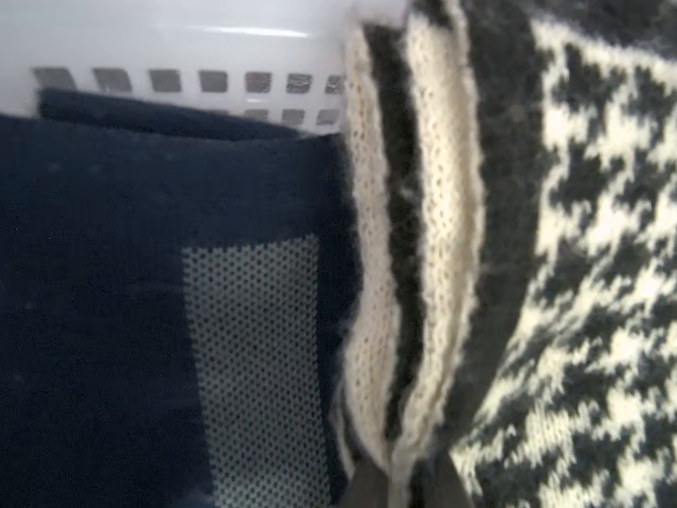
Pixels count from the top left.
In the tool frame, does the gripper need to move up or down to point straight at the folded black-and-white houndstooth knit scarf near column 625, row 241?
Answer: Up
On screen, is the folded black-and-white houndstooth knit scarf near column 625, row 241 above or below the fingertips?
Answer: Above
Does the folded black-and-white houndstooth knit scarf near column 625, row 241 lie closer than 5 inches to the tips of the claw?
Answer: Yes
